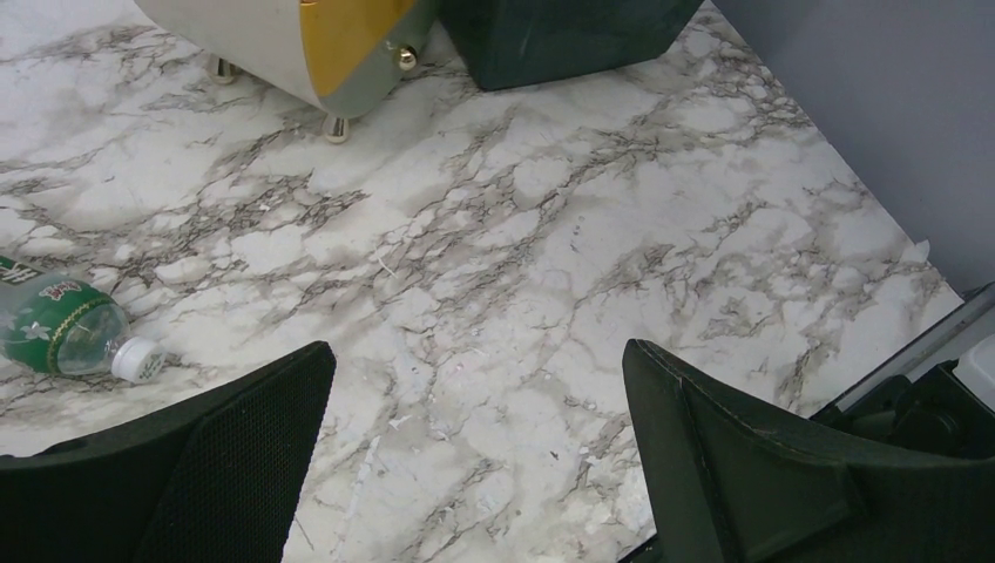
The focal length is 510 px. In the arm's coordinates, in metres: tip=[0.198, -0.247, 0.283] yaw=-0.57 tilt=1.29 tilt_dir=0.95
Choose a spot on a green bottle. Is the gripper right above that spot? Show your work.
Green bottle: pixel (67, 337)
Where the gripper would land: (429, 451)
Offset right in the image ~ -0.239 m
Offset up in the image ~ 0.062 m
Image right, in the arm's axes = (cos(yaw), sin(yaw)) = (cos(-0.57), sin(-0.57)) = (0.842, -0.540)
Image up, in the arm's axes = (-sin(yaw), cos(yaw)) = (0.540, 0.842)
Move = offset right * image right + offset up * image up = -0.239 * (0.842, -0.540) + 0.062 * (0.540, 0.842) = (-0.168, 0.181) m
Goal = tip + move = (0.198, -0.247) + (-0.168, 0.181) = (0.030, -0.066) m
Distance to move = sqrt((-0.168)**2 + 0.181**2) = 0.247 m
Lined up (within 0.02 m)? 0.247 >= 0.02, so no
